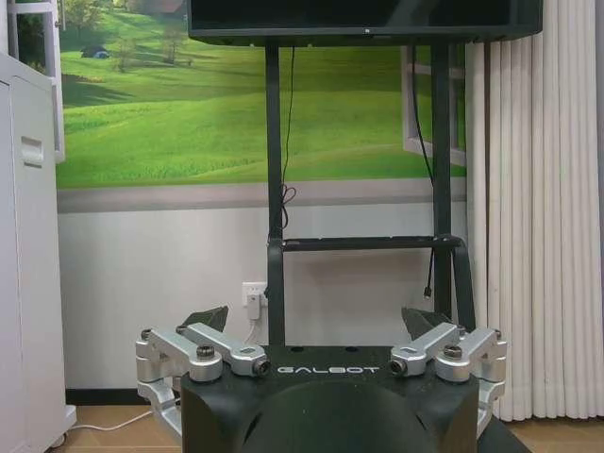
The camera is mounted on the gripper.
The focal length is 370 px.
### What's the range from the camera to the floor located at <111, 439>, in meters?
Around 1.109 meters.

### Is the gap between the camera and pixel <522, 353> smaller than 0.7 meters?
Nope.

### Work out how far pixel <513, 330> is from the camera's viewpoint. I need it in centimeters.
Around 111.3 centimeters.

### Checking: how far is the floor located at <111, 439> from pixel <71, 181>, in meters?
Around 0.852 meters.

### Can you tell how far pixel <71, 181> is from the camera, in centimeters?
Around 127.9 centimeters.

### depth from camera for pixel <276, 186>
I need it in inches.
Around 44.3 inches.

